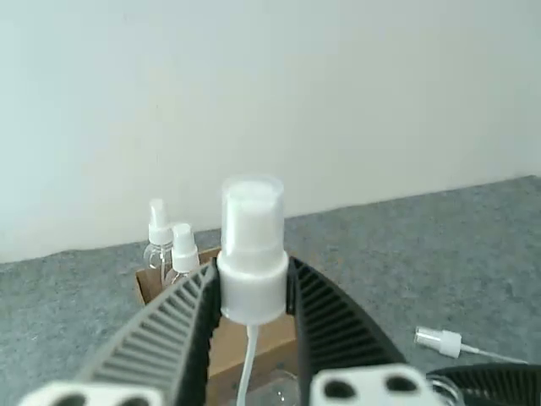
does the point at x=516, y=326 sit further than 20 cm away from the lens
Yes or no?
yes
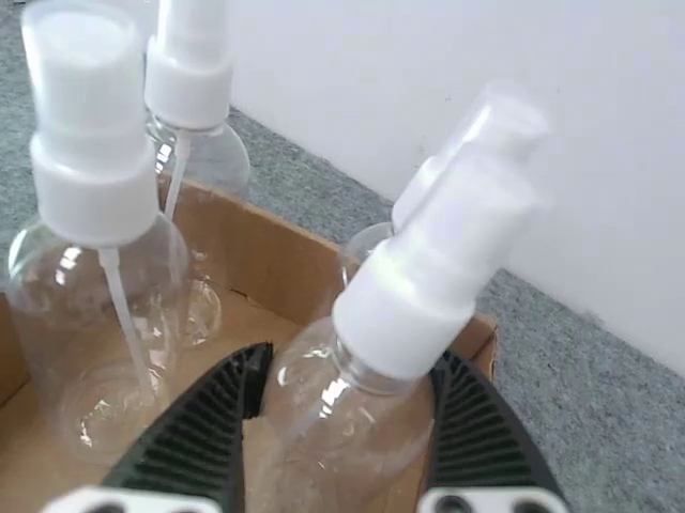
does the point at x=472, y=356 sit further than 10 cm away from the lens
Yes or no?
yes
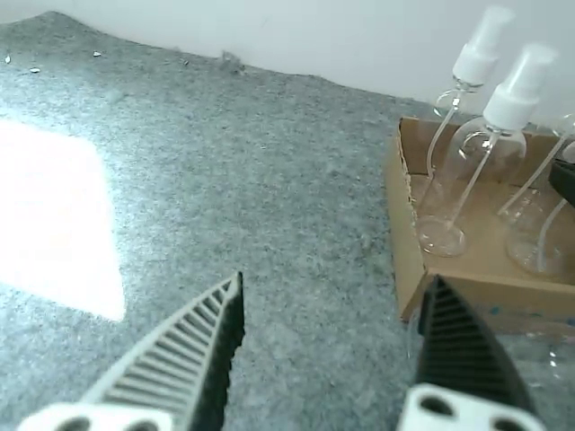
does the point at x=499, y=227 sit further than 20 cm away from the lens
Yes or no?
yes
